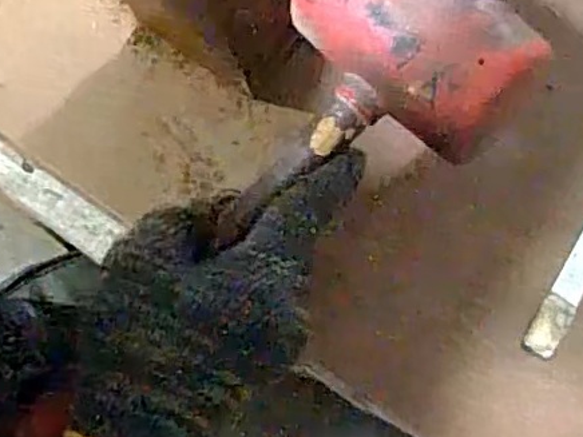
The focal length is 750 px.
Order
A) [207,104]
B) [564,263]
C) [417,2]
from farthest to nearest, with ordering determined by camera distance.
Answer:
[207,104], [564,263], [417,2]

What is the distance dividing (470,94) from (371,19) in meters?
0.052

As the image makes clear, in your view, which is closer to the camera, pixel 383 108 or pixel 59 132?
pixel 383 108

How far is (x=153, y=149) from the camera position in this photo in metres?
0.492

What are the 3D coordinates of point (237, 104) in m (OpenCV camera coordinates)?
(-0.034, -0.073, 0.490)

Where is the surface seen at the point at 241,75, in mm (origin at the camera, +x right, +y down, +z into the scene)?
(-32, -92, 490)

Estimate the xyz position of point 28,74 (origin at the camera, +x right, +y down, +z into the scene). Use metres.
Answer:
(-0.173, -0.095, 0.513)

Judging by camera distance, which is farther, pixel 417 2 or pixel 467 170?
pixel 467 170

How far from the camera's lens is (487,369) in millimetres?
415

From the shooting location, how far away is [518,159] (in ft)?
1.464

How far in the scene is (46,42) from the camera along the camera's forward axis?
518 millimetres

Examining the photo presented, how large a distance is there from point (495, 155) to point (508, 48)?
0.168 m

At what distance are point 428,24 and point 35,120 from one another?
30.6cm

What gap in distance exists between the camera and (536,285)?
42.2 cm

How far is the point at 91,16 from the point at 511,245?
0.316 m

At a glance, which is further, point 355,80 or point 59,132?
point 59,132

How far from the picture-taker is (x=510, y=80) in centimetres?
28.5

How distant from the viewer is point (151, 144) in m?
0.493

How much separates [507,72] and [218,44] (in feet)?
0.819

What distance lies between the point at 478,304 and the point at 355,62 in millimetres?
180

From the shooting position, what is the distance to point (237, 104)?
19.27 inches

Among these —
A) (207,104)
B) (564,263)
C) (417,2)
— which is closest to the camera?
(417,2)

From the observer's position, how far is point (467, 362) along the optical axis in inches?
16.49
